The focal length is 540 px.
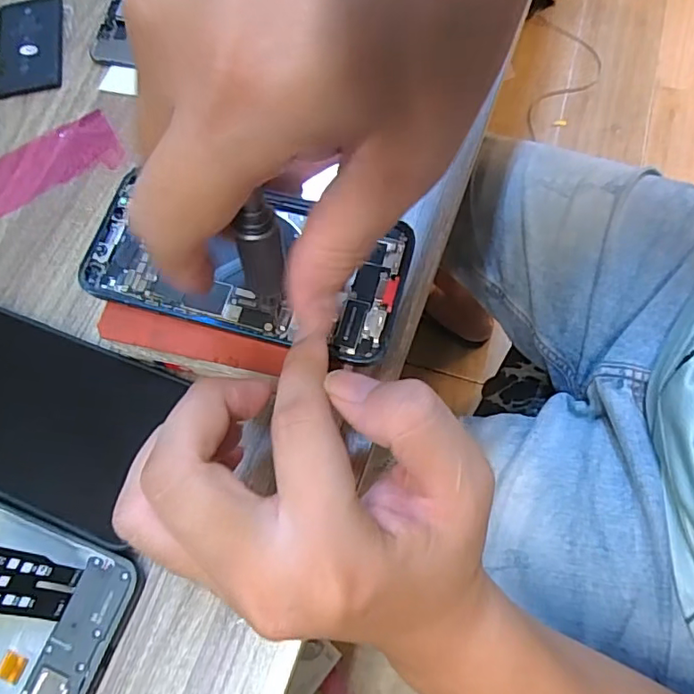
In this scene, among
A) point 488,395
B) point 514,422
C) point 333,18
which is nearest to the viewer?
point 333,18

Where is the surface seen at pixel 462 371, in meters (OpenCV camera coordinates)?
(0.221, 0.047, 1.032)

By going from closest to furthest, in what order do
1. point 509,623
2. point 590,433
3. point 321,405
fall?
1. point 321,405
2. point 509,623
3. point 590,433

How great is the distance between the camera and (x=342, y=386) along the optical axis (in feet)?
0.605

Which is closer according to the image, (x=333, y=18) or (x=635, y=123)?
(x=333, y=18)

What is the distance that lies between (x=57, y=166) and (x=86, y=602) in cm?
24.8

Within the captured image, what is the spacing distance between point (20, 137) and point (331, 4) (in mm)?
320

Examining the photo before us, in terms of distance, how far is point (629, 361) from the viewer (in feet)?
1.352

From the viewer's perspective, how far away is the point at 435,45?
11.2 centimetres

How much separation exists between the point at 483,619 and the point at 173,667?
0.433 ft

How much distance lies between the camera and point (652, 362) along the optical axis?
0.405 metres

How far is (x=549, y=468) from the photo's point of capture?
0.386m

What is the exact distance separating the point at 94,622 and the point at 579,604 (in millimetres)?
282

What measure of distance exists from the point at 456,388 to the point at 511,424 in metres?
0.586

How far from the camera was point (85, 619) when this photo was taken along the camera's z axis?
23.1 centimetres

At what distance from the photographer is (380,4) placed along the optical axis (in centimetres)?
10.1

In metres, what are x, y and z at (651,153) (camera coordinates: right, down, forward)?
(0.669, -0.425, 1.183)

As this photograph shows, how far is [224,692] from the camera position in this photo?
0.745 feet

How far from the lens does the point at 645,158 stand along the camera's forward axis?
3.878ft

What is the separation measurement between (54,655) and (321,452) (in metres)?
0.160

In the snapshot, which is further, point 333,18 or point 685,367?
point 685,367

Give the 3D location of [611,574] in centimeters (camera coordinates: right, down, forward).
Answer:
(16.6, 14.3, 34.3)
